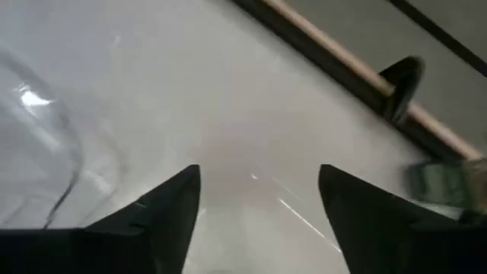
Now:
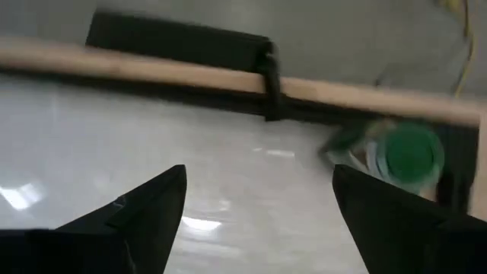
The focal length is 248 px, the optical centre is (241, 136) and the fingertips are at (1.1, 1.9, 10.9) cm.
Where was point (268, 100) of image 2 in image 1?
[392, 104]
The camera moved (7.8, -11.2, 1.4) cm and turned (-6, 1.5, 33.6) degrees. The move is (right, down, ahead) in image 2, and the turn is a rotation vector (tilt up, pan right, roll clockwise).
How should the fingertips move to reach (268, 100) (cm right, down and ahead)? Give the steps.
Same point in image 1: (392, 104)
Lens distortion: small
Corrected for the turn = (392, 104) rotated by (6, -1.5, -33.6) degrees = (338, 0)
Parallax in y = 0 − 100 = -100 px
Pixels from centre = 0 − 136 = -136 px
Depth = (focal length × move down − pixels from centre × move ahead) / parallax = (248 × (-11.2) − (-136) × 1.4) / (-100) = (-2777.6 − (-190.4)) / (-100) = -2587.2 / (-100) = 25.9 cm
Right of the camera = (x − centre x) × depth / focal length = (268 − 241) × 25.9 / 248 = 2.8 cm
Down from the camera = (y − centre y) × depth / focal length = (100 − 136) × 25.9 / 248 = -3.8 cm
Offset = (right, down, depth) − fingertips = (2.8, -3.8, 25.9) − (1.1, 1.9, 10.9) = (1.7, -5.7, 15.0) cm
Between the fingers? no
